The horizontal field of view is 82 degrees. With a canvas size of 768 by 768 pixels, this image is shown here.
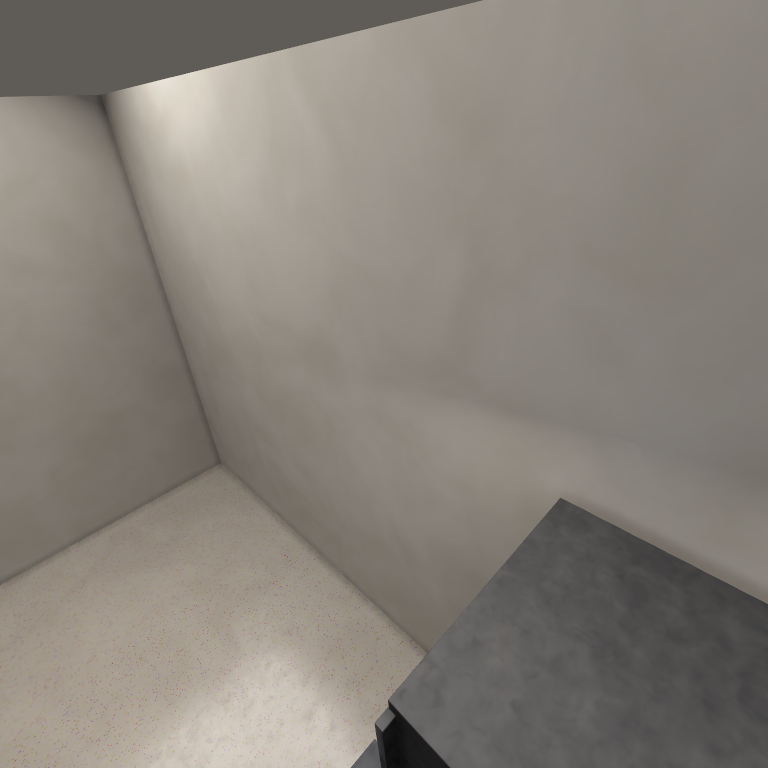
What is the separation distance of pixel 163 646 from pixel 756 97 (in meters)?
2.642

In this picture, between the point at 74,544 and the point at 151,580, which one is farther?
the point at 74,544

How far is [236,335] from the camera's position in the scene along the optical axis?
2.032 m

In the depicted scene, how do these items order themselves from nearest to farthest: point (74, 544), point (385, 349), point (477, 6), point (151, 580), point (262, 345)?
point (477, 6) → point (385, 349) → point (262, 345) → point (151, 580) → point (74, 544)

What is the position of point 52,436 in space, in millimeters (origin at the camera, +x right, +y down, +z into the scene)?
(-1748, 277, 2337)

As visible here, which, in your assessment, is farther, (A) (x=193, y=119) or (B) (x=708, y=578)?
(A) (x=193, y=119)

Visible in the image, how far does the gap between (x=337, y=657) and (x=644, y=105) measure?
2.176m

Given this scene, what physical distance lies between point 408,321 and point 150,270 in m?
1.869

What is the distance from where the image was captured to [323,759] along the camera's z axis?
166.0cm

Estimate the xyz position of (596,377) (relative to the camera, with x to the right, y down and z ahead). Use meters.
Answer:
(0.414, -0.013, 0.862)

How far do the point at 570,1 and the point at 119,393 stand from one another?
103.77 inches

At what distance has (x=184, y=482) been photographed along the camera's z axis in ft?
9.829

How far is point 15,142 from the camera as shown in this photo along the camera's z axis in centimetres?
186.9

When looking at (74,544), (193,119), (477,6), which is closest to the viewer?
(477,6)

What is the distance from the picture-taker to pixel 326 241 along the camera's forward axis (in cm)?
128.5

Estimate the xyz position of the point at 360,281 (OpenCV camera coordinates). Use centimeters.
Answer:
(-6.6, -28.9, 125.0)

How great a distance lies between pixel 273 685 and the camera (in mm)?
1889

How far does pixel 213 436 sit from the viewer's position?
301.9cm

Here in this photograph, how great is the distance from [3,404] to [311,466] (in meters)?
1.535

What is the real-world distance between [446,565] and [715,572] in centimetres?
85.4

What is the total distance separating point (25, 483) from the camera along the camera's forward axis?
7.612 feet

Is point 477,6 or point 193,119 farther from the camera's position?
point 193,119

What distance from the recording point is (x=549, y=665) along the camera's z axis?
69.1 cm
